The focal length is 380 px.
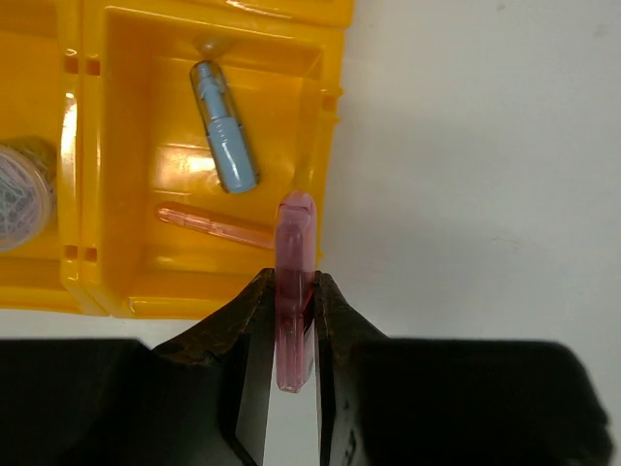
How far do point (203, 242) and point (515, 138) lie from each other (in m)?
0.25

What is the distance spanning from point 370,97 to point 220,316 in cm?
22.1

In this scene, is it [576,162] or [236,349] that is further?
[576,162]

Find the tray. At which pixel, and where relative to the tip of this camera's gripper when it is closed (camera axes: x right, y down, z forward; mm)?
[117, 292], offset (-104, 15, 67)

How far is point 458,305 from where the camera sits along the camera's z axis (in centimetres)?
31.5

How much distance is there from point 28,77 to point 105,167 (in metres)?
0.11

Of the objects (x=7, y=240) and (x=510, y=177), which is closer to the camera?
(x=7, y=240)

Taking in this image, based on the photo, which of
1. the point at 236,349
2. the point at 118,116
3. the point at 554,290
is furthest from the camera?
the point at 554,290

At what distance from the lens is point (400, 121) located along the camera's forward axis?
276 mm

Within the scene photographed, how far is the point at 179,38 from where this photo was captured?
7.76 inches

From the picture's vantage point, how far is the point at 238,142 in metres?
0.24

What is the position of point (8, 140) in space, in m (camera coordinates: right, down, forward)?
(-0.183, -0.058, 0.229)

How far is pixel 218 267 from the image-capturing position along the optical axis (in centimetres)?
27.7

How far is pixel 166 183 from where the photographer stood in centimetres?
25.9

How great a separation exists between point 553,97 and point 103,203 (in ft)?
1.05

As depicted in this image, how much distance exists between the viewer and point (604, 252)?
1.065ft

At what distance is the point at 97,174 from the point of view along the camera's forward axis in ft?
0.59

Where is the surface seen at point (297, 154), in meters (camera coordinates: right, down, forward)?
(-0.009, -0.054, 0.254)
